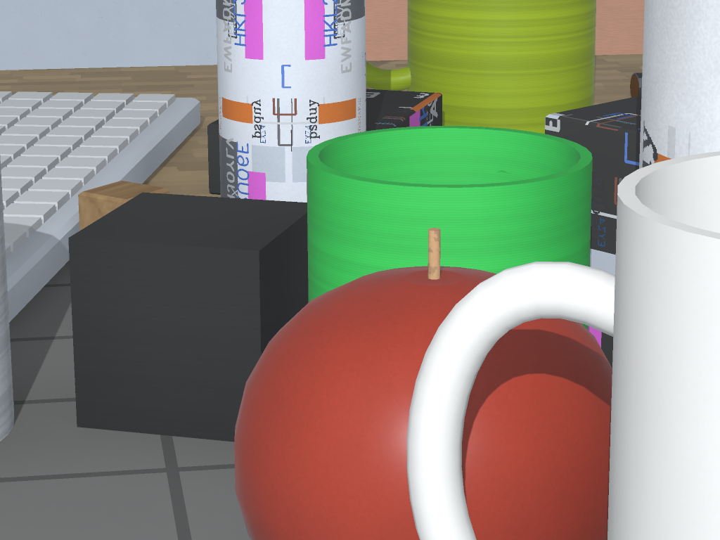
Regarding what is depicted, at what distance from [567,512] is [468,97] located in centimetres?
51.6

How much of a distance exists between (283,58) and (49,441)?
208 mm

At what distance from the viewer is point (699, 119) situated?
430 millimetres

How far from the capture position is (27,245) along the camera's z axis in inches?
27.17

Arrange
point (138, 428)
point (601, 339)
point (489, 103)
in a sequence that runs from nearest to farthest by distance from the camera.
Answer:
point (138, 428) → point (601, 339) → point (489, 103)

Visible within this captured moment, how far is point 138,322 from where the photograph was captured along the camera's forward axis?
546 millimetres

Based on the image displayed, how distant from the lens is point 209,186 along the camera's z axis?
82.2 centimetres

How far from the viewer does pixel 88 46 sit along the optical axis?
4096mm

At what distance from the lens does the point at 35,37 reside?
13.469 ft

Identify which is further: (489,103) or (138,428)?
(489,103)

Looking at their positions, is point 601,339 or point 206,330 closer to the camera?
point 206,330

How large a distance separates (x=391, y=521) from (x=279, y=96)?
343 millimetres

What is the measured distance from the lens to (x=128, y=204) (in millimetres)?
580

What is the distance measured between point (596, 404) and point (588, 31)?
524 millimetres

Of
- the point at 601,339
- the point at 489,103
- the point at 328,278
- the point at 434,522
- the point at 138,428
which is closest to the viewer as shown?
the point at 434,522

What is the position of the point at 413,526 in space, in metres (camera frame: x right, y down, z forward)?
(0.010, 0.049, 0.390)

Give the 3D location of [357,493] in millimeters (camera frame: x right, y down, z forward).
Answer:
(0, 42, 391)

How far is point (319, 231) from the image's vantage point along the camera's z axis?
1.676 ft

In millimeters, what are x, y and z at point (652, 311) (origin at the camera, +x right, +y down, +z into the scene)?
(47, 7, 332)

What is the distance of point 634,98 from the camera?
61.6 cm

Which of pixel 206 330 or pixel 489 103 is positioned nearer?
pixel 206 330

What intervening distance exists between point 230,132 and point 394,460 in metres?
0.354
